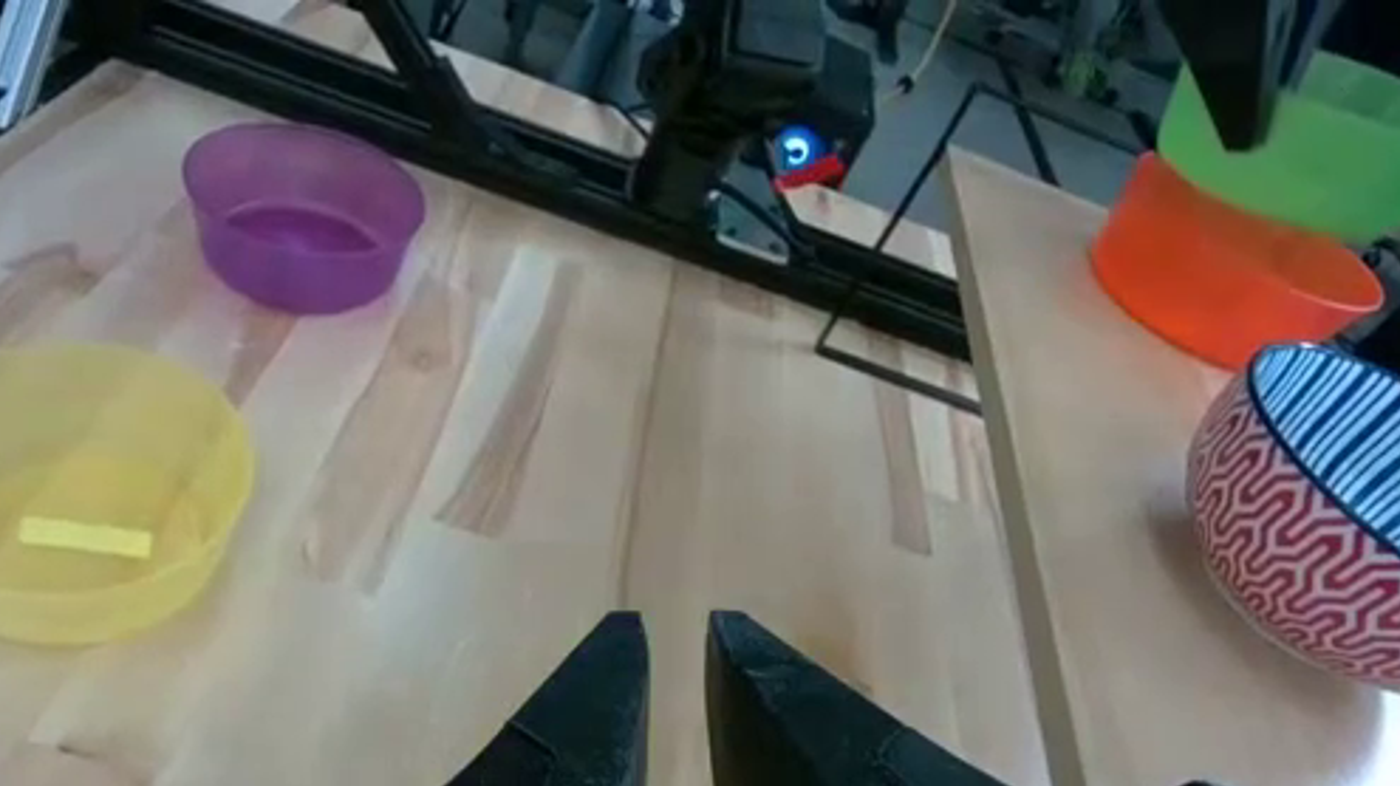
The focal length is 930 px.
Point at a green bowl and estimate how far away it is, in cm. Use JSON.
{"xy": [1367, 145], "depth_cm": 33.5}
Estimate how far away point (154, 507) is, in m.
0.364
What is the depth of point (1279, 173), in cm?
35.5
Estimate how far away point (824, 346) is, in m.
0.598
